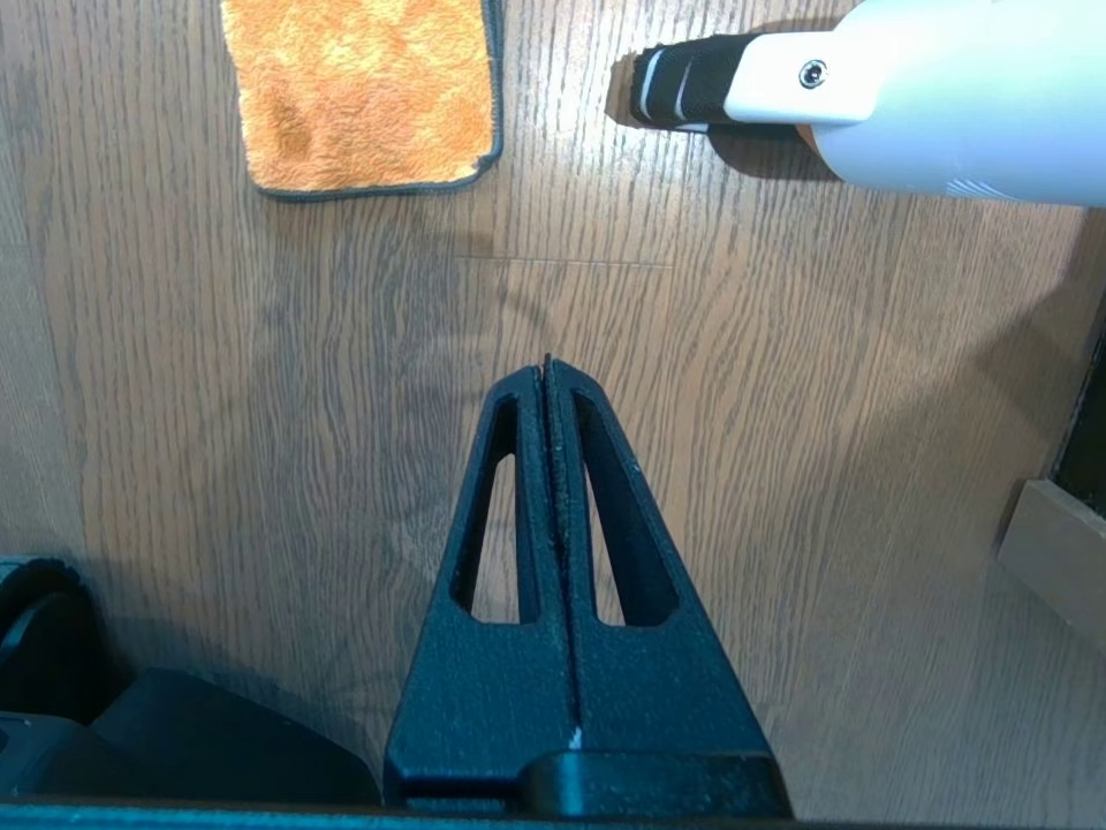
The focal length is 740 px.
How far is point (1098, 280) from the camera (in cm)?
42.5
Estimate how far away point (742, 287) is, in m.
0.428
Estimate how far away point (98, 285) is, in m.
0.442
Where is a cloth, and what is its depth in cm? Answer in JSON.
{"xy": [366, 91], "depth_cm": 39.2}
